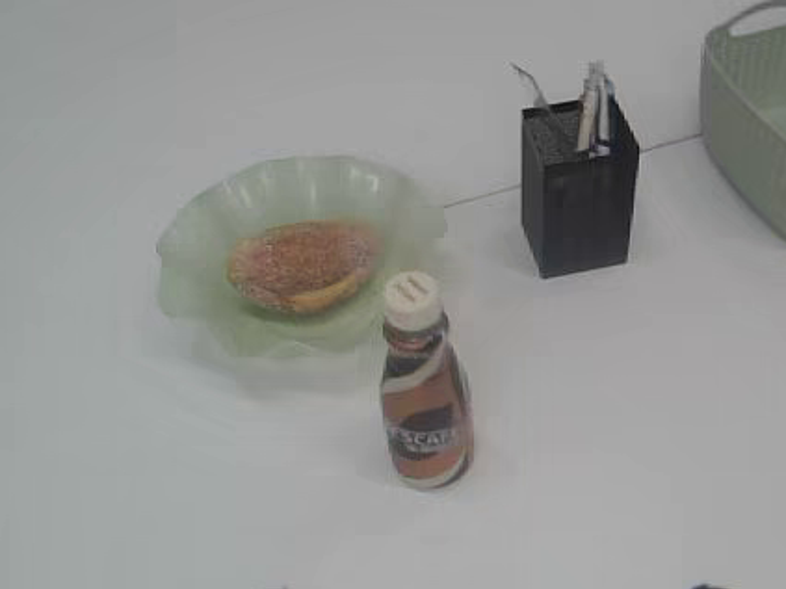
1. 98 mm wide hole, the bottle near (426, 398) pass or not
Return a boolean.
true
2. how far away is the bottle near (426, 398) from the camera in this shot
It's about 53.6 cm away.
